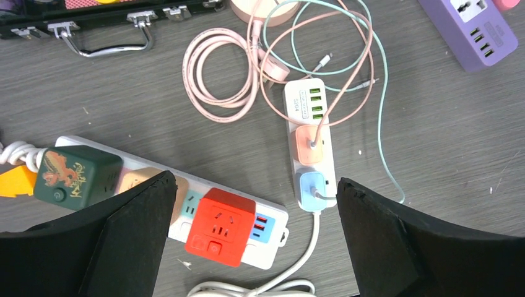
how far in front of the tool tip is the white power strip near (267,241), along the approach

4.3 centimeters

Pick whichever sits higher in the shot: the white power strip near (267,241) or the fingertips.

The fingertips

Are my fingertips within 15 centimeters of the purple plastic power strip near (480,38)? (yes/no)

No

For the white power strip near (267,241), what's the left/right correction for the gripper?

0.9 centimeters to the right

